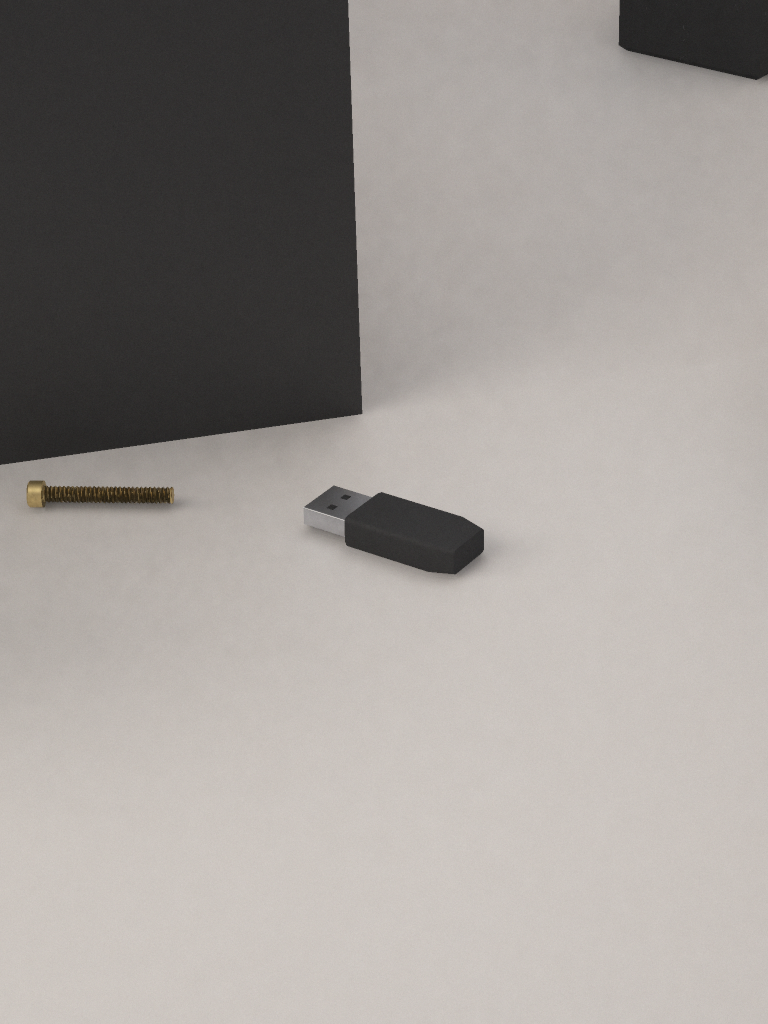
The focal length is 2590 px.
Straight-line distance, the bolt near (x=94, y=494) to the plug near (x=397, y=529): 7.3 cm.
The actual distance between pixel (x=431, y=531) and pixel (x=170, y=242) is close to 9.4 cm.
The distance from the camera to the bolt near (x=94, y=494) is 58.7 cm.
By my estimate, the plug near (x=397, y=529) is 56.2 cm from the camera.
The depth at pixel (x=48, y=409) is 60.5 cm.
Looking through the camera, pixel (x=453, y=517) is about 56.6 cm away.
The segment joining pixel (x=747, y=856) and pixel (x=146, y=96) has a length of 22.1 cm.
Relative to the camera, pixel (x=146, y=96) sits at a depth of 57.5 cm.
